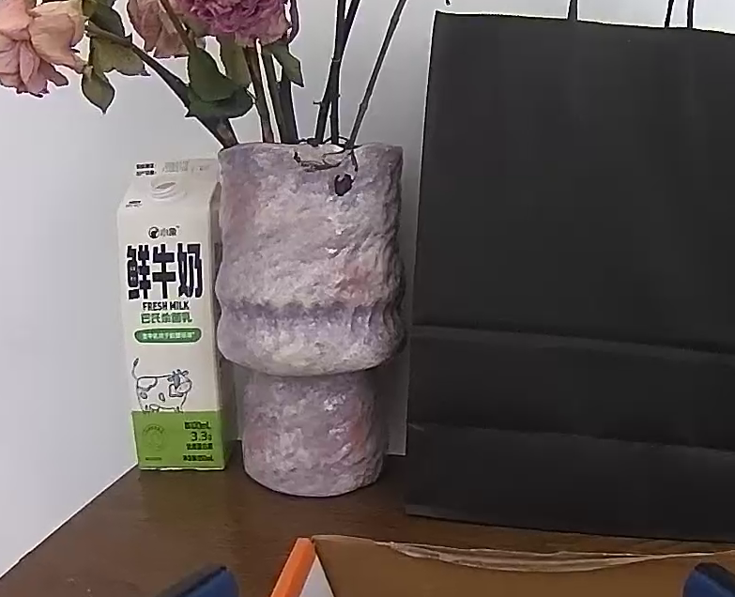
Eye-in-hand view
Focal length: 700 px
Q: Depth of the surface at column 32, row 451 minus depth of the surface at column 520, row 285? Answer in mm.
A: 270
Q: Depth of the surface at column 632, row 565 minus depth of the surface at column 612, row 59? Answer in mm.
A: -119
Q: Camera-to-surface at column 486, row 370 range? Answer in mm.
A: 431
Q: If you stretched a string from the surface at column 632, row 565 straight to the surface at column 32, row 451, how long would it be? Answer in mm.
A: 641
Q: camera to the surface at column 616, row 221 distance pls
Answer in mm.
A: 399
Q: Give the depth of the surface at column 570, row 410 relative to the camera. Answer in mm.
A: 420
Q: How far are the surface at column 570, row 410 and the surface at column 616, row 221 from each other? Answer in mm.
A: 121
